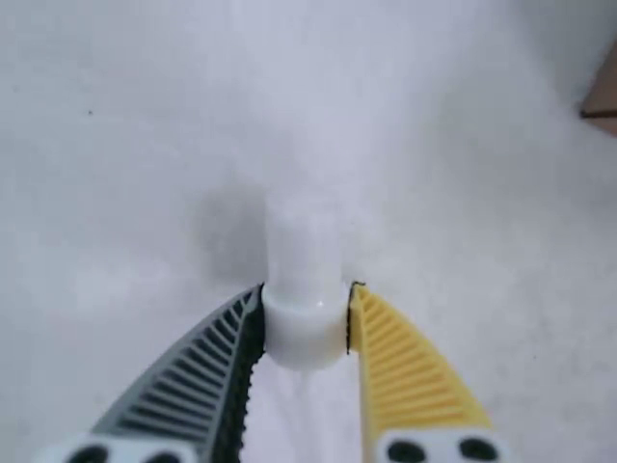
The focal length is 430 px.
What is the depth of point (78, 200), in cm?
12.2
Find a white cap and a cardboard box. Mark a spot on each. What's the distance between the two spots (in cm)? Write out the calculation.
White cap: at (305, 294), depth: about 11.0 cm
Cardboard box: at (599, 110), depth: about 12.1 cm
Difference in the image plane: about 9.5 cm
Depth difference = 12.1 - 11.0 = 1.1 cm
Total distance = sqrt(difference in the image plane^2 + depth difference^2) = sqrt(9.5^2 + 1.1^2) = 9.6 cm
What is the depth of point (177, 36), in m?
0.116
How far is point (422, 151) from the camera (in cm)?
12.7
